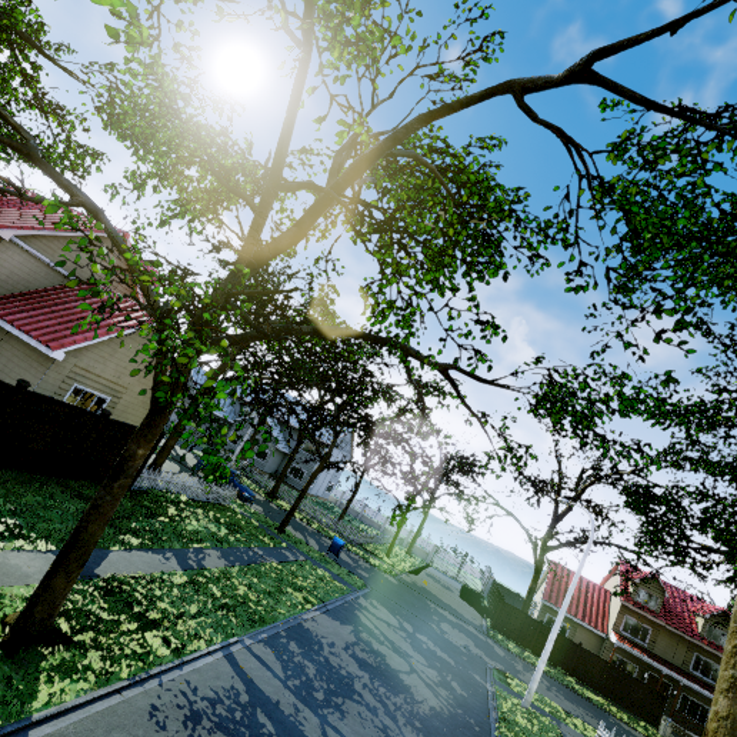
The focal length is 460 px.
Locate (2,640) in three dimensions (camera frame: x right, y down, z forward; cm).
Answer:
(-562, 417, 697)

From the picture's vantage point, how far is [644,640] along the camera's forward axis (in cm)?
3543

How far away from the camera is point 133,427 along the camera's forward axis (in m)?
16.6

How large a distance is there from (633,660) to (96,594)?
4058 centimetres

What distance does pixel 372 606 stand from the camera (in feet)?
70.3

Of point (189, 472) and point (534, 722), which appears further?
point (189, 472)

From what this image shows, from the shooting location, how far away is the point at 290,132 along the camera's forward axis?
294 inches

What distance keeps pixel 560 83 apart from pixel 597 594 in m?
44.5

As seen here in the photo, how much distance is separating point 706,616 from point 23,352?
154ft

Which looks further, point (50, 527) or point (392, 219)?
point (50, 527)

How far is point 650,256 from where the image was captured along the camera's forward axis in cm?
687

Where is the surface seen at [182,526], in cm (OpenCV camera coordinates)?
(-679, 575, 1658)

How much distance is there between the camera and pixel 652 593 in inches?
1430

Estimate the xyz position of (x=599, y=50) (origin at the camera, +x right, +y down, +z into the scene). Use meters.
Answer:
(2.78, -3.84, 5.55)

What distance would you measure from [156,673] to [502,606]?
31.6 meters

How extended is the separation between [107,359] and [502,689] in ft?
71.3

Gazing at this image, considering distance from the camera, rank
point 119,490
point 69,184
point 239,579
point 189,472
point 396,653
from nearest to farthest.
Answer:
point 69,184
point 119,490
point 239,579
point 396,653
point 189,472

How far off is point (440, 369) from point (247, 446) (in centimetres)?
530

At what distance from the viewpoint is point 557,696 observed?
24.0m

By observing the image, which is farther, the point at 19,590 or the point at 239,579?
the point at 239,579

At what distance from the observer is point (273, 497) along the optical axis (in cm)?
3730

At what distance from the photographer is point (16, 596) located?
8.19 m

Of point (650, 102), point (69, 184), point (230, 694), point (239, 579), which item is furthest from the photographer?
point (239, 579)
